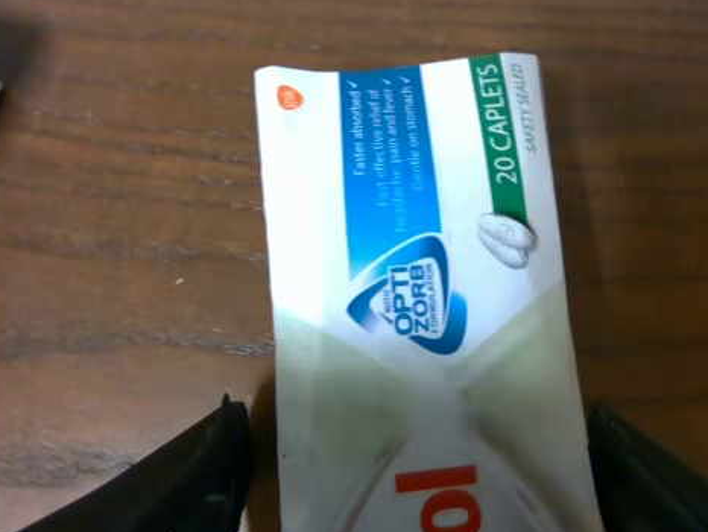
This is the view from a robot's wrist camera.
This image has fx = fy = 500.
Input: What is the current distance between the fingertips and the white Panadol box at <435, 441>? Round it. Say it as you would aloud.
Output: Two centimetres.
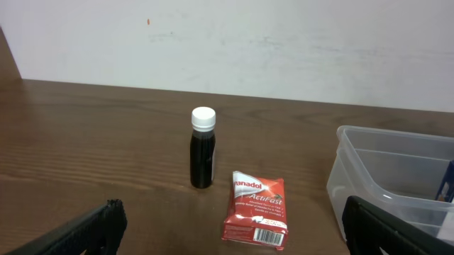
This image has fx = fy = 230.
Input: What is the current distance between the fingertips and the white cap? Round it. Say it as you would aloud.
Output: Nineteen centimetres.
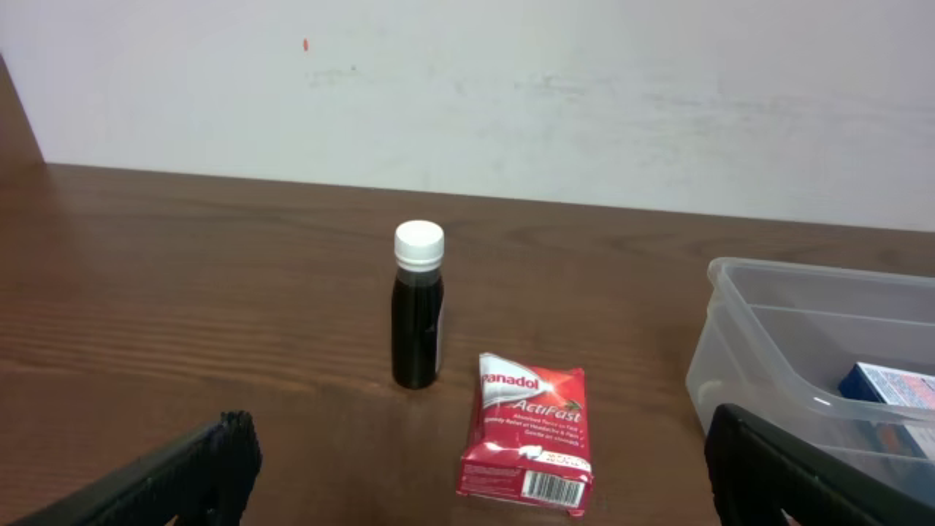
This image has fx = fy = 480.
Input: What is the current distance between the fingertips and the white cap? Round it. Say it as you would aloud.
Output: Nineteen centimetres.
